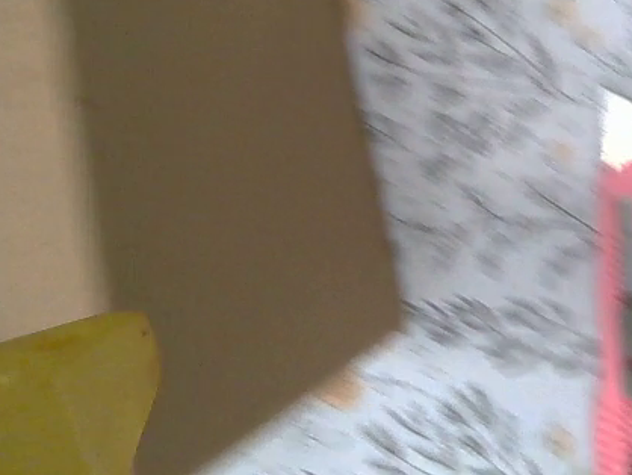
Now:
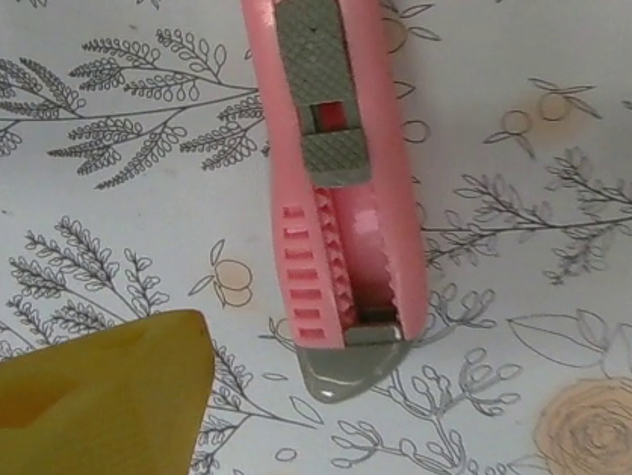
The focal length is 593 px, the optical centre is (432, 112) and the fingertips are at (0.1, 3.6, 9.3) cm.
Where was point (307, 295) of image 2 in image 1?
[608, 466]
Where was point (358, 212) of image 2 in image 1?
out of view
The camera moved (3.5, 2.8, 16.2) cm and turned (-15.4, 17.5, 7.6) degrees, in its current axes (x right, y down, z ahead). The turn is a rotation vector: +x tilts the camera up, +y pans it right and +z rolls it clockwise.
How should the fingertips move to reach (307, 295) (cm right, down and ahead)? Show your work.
In image 1: (608, 466)
Lens distortion: small
With the camera's turn undone = (608, 466) rotated by (15.4, -17.5, -7.6) degrees = (442, 254)
Disparity in x = 442 − 307 = 135 px
Pixels from centre = 442 − 432 = 10 px
Depth = (focal length × move right − pixels from centre × move ahead) / disparity = (593 × 3.5 − 10 × 16.2) / 135 = (2075.5 − 162) / 135 = 1913.5 / 135 = 14.2 cm
Right of the camera = (x − centre x) × depth / focal length = (307 − 432) × 14.2 / 593 = -3.0 cm
Down from the camera = (y − centre y) × depth / focal length = (295 − 112) × 14.2 / 593 = 4.4 cm
Offset = (right, down, depth) − fingertips = (-3.0, 4.4, 14.2) − (0.1, 3.6, 9.3) = (-3.1, 0.8, 4.9) cm
Between the fingers? no
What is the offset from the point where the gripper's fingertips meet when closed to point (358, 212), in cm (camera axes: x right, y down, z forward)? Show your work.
In image 1: out of view, so can't triangulate
Depth by eye ≈ 13.2 cm
Right of the camera = (x − centre x) × depth / focal length = (358 − 432) × 13.2 / 593 = -1.6 cm
Down from the camera = (y − centre y) × depth / focal length = (212 − 112) × 13.2 / 593 = 2.2 cm
Offset = (right, down, depth) − fingertips = (-1.6, 2.2, 13.2) − (0.1, 3.6, 9.3) = (-1.7, -1.4, 3.9) cm
Between the fingers? no
